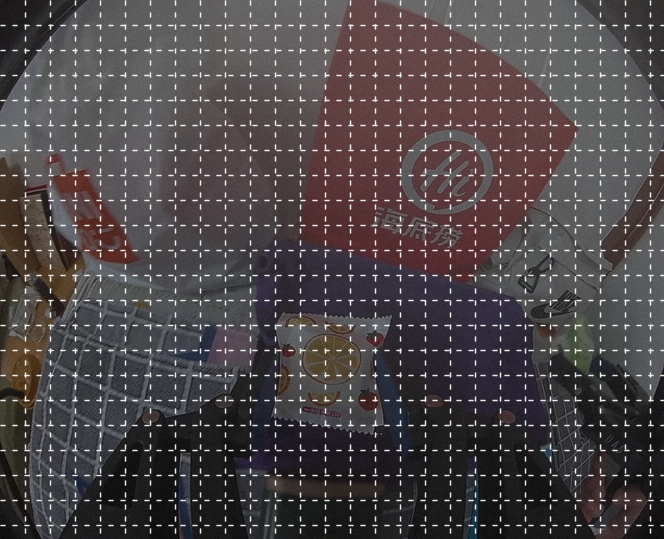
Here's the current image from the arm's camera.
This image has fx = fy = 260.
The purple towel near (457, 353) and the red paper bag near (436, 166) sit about 20.5 cm from each other.
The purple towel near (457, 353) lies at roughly 26.5 cm from the camera.
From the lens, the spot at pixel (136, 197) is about 10.7 cm away.
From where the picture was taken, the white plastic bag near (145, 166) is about 9.6 cm away.
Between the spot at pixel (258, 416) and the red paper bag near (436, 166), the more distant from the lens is the red paper bag near (436, 166).
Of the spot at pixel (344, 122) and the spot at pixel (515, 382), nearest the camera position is the spot at pixel (344, 122).
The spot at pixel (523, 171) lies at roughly 16.3 cm from the camera.
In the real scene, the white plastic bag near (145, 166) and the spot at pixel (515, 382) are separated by 41.5 cm, point to point.
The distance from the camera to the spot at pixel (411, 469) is 18.1 cm.
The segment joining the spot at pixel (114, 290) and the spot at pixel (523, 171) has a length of 42.7 cm.
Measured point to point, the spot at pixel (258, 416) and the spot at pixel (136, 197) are 13.0 cm apart.
